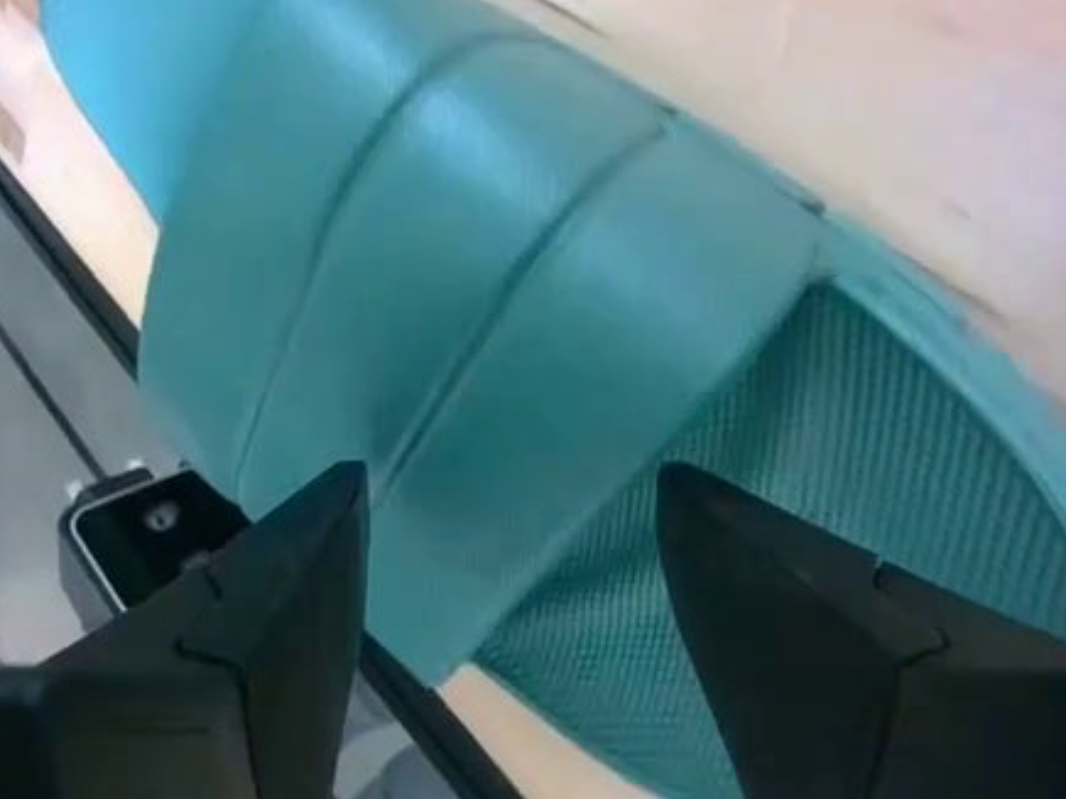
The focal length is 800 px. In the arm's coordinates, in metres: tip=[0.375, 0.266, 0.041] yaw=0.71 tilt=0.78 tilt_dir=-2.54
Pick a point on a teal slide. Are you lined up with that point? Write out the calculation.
Teal slide: pixel (506, 297)
Spot straight below the gripper: (534, 491)
Gap right in the image ≈ 0.004 m
Gap up in the image ≈ 0.029 m
Image right, in the arm's axes = (cos(yaw), sin(yaw)) = (cos(0.71), sin(0.71)) = (0.758, 0.652)
Image up, in the arm's axes = (-sin(yaw), cos(yaw)) = (-0.652, 0.758)
Move = gap right × image right + gap up × image up = 0.004 × (0.758, 0.652) + 0.029 × (-0.652, 0.758) = (-0.016, 0.025) m
Goal = tip + move = (0.375, 0.266) + (-0.016, 0.025) = (0.359, 0.291) m
Length of the move = √((-0.016)² + 0.025²) = 0.030 m
Lined up (within 0.02 m)? 0.030 ≥ 0.02, so no
